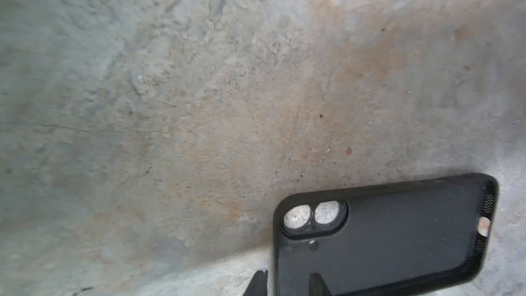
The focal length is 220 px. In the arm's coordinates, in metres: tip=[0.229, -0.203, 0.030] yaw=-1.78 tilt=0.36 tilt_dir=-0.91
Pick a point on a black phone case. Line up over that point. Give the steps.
Black phone case: pixel (380, 258)
Going straight down, the gripper lands at: (274, 247)
Offset right in the picture: about 0.068 m
Offset up in the picture: about -0.018 m
Picture right, in the arm's axes = (cos(yaw), sin(yaw)) = (cos(-1.78), sin(-1.78)) = (-0.208, -0.978)
Picture up, in the arm's axes = (-sin(yaw), cos(yaw)) = (0.978, -0.208)
Move = offset right * picture right + offset up * picture up = 0.068 * (-0.208, -0.978) + (-0.018) * (0.978, -0.208) = (-0.032, -0.063) m
Target = tip + move = (0.229, -0.203) + (-0.032, -0.063) = (0.197, -0.266) m
Distance to move = sqrt((-0.032)^2 + (-0.063)^2) = 0.071 m
Already lined up (within 0.02 m)? 0.071 >= 0.02, so no
